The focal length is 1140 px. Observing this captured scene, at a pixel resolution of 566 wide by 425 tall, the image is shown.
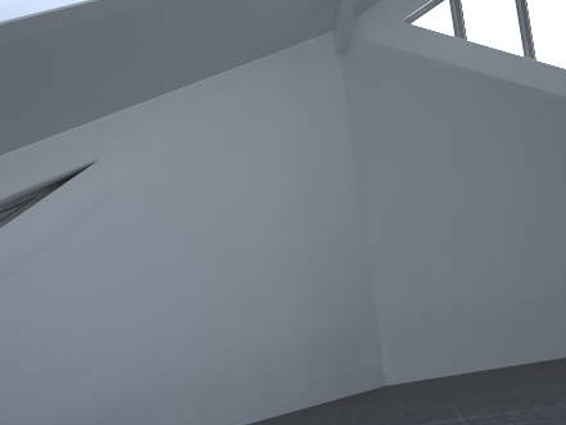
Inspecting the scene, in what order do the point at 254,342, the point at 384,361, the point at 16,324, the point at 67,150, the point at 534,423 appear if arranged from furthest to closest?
the point at 384,361
the point at 254,342
the point at 67,150
the point at 16,324
the point at 534,423

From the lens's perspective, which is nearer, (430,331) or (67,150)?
(67,150)

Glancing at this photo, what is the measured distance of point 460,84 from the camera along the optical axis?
1965 cm

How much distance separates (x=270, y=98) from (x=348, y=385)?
4653 mm

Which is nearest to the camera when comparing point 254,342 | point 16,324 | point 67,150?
point 16,324

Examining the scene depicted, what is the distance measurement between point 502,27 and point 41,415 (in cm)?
1161

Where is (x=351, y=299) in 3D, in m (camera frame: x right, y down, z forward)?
(1.10, 1.40, 18.40)

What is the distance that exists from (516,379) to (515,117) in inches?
200

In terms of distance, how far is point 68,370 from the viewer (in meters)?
13.4

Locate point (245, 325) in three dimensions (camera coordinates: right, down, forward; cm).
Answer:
(-52, 158, 1613)

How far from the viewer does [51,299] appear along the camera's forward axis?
1332 cm

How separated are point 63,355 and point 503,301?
344 inches

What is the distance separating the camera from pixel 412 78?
19487 mm

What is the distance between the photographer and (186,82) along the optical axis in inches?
632

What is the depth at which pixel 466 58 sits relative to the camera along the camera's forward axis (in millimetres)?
19730

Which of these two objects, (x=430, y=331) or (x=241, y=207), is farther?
(x=430, y=331)

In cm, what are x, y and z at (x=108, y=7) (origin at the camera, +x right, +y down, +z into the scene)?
(-205, -242, 1333)

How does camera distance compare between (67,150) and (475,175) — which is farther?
(475,175)

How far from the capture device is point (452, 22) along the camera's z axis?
66.8 feet

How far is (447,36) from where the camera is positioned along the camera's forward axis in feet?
64.6

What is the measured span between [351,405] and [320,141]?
4338mm

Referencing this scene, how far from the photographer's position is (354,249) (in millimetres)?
18719

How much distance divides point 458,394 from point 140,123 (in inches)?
226
